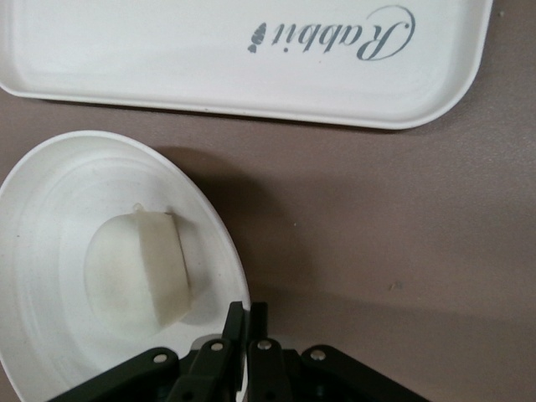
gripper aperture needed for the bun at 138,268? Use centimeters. 5.1 cm
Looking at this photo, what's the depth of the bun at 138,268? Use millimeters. 161 mm
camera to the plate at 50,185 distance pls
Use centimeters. 19.0 cm
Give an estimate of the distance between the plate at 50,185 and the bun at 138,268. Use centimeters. 8.3 cm
